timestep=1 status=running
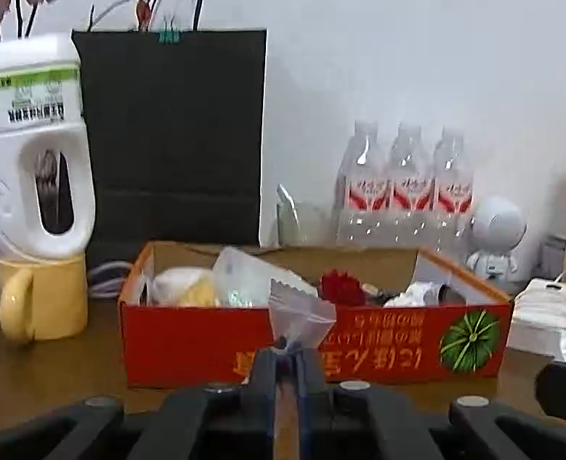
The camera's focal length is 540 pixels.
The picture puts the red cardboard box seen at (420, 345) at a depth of 43 cm.
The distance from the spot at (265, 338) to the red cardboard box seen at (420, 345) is 13 cm.
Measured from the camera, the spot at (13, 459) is 8 cm away.
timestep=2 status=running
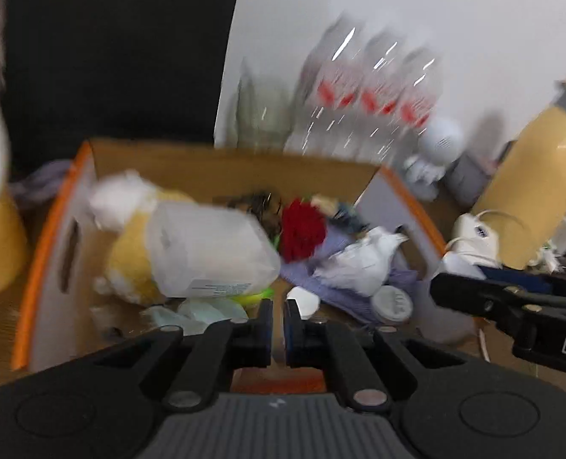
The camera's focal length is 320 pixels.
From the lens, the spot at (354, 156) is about 46 cm away.
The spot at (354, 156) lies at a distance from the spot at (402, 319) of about 27 cm.
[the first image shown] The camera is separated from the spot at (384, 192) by 71 cm.
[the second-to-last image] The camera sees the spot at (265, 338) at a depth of 41 cm.
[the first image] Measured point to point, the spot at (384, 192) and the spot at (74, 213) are 39 cm apart.
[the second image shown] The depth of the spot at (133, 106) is 28 cm.
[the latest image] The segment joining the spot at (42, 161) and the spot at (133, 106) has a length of 14 cm.
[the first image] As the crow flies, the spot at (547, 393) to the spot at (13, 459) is 16 cm.
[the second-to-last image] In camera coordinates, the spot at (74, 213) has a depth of 51 cm.
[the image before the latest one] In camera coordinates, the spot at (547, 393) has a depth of 16 cm.
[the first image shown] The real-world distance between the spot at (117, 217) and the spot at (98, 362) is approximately 24 cm.
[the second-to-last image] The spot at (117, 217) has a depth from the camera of 64 cm.
